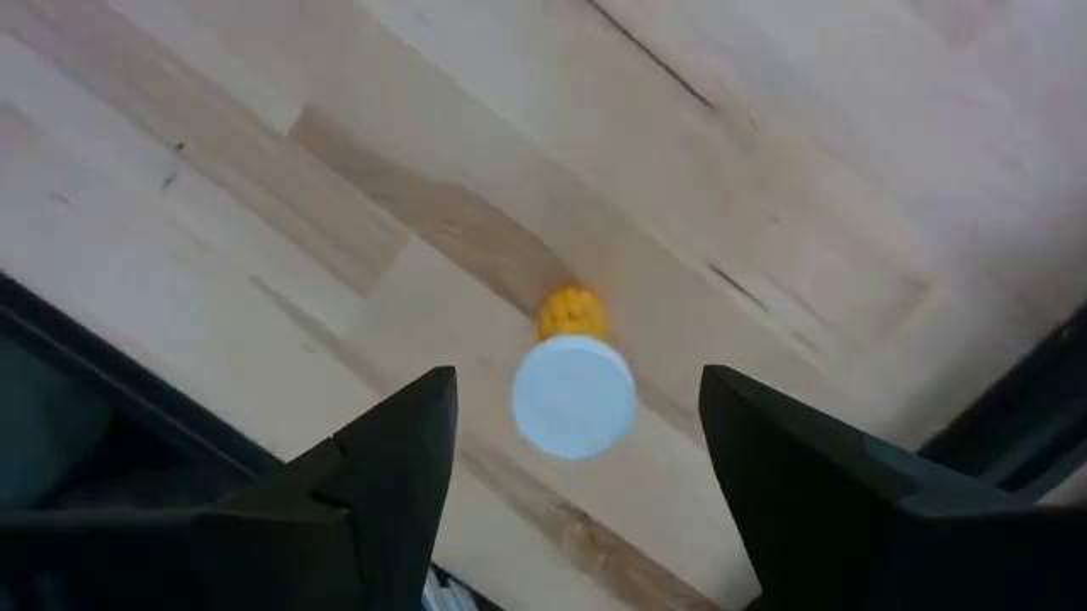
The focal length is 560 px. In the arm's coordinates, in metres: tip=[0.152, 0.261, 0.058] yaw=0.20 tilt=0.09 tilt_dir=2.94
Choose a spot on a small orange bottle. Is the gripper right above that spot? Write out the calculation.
Small orange bottle: at (574, 394)
Where the gripper would land: (593, 373)
Gap right in the image ≈ -0.004 m
Gap up in the image ≈ -0.005 m
Image right, in the arm's axes = (cos(yaw), sin(yaw)) = (cos(0.20), sin(0.20)) = (0.980, 0.199)
Image up, in the arm's axes = (-sin(yaw), cos(yaw)) = (-0.199, 0.980)
Move = gap right × image right + gap up × image up = -0.004 × (0.980, 0.199) + (-0.005) × (-0.199, 0.980) = (-0.003, -0.006) m
Target = tip + move = (0.152, 0.261) + (-0.003, -0.006) = (0.149, 0.255) m
Distance to move = √((-0.003)² + (-0.006)²) = 0.007 m
Lined up (within 0.02 m)? 0.007 < 0.02, so yes
